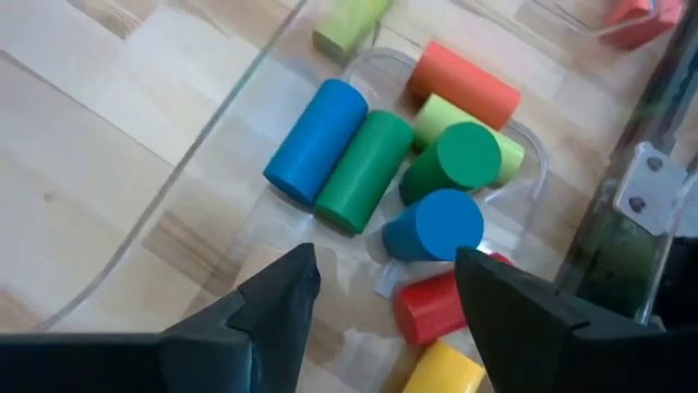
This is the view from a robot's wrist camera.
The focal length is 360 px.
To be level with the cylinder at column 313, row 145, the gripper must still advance 8 cm.
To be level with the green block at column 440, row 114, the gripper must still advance 10 cm.
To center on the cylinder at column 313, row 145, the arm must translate left.
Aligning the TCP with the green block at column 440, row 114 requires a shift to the right.
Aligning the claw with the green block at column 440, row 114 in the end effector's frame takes 3 cm to the right and 3 cm up.
